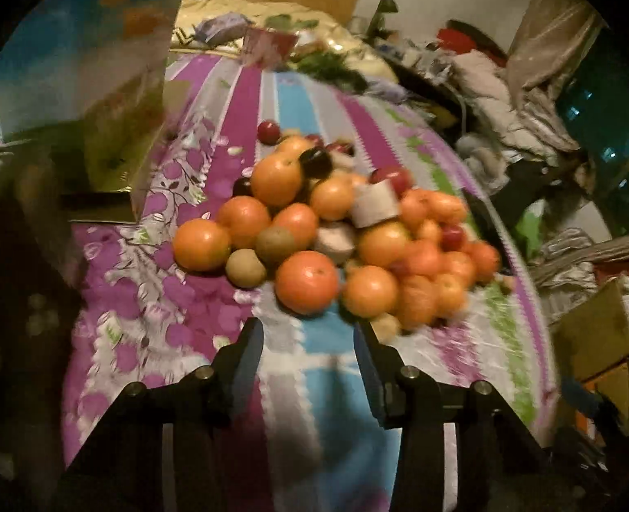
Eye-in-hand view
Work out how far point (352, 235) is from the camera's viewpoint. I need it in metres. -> 0.193m
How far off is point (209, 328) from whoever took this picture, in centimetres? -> 13.7cm
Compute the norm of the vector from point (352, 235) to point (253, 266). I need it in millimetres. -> 82mm
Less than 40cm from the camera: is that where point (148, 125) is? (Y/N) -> Y
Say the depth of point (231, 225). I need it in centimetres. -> 15.6cm
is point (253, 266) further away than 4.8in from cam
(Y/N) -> Y
